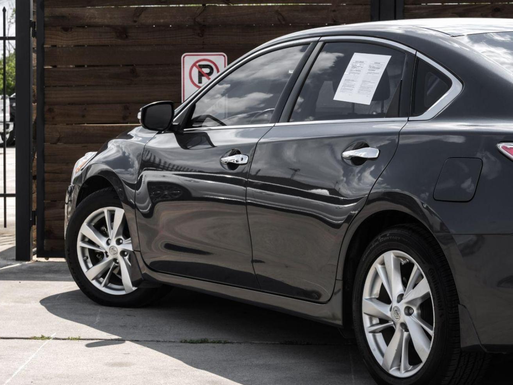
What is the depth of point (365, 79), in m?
4.254
